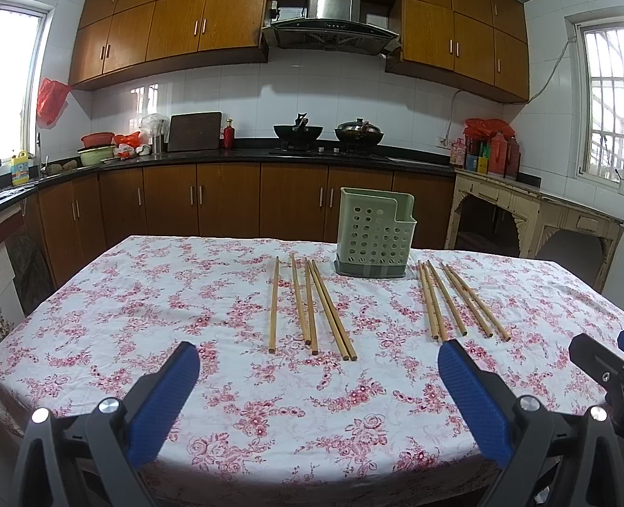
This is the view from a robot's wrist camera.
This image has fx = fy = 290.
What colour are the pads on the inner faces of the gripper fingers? Blue
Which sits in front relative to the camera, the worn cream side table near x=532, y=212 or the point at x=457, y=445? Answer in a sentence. The point at x=457, y=445 is the nearer one.
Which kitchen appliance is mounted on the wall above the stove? A range hood
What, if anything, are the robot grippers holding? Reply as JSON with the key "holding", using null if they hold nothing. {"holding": null}
